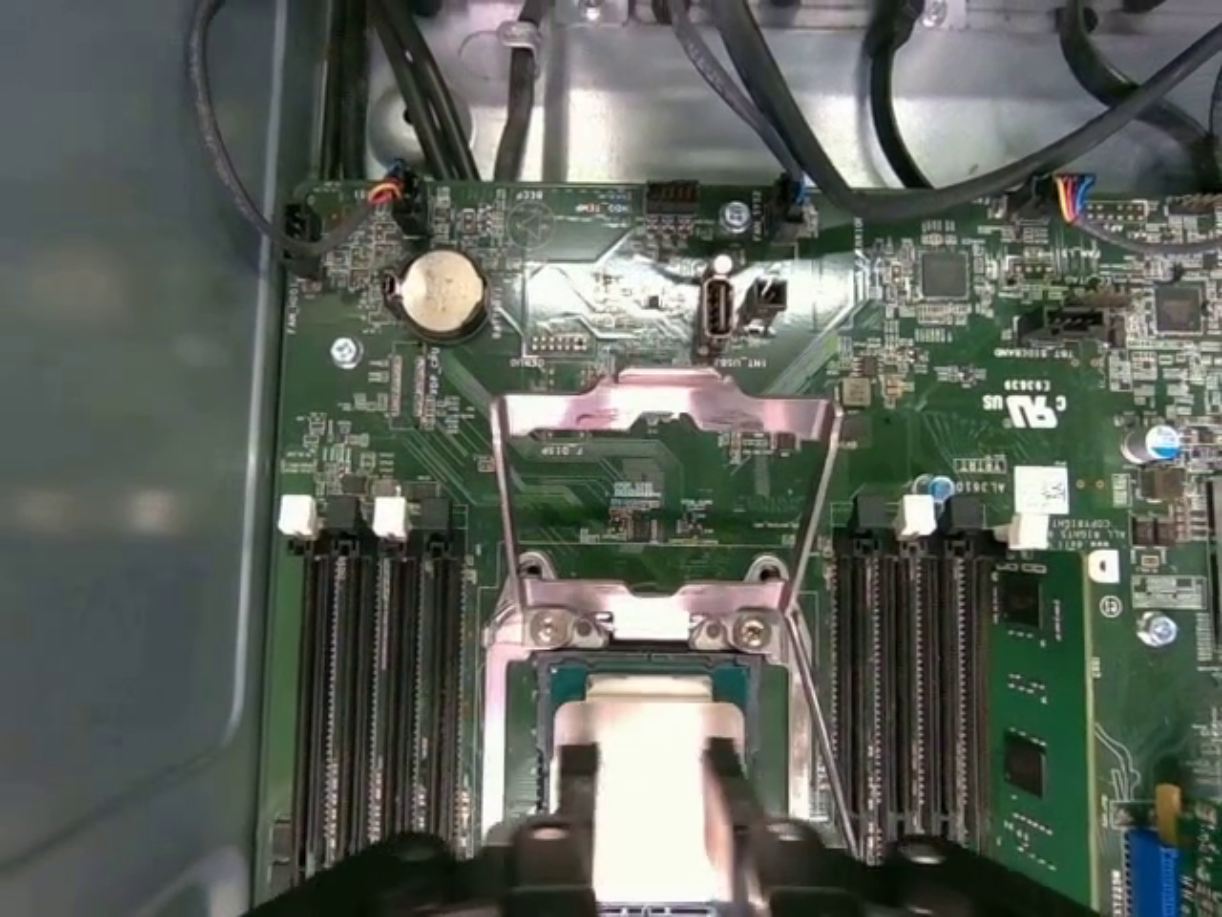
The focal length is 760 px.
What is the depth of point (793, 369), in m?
0.184
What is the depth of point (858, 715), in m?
0.173
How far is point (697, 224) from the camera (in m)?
0.187
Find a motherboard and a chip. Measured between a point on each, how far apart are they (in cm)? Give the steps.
Motherboard: pixel (930, 440), depth: about 18.2 cm
Chip: pixel (944, 268), depth: about 18.6 cm
Offset in the image plane: about 4.3 cm
Depth offset = 18.6 - 18.2 = 0.4 cm
Total distance = sqrt(offset in the image plane^2 + depth offset^2) = sqrt(4.3^2 + 0.4^2) = 4.3 cm
